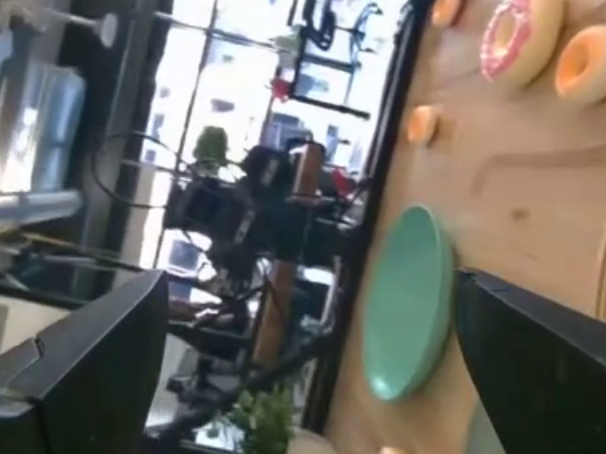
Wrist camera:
The side of the gripper that the pink donut is on is the right.
In the pointing direction, the distance still to close between the jaws and the pink donut is 34.7 cm.
Measured in the wrist cam image, the pink donut's vertical distance from the end effector's aim line is 4.1 cm up.
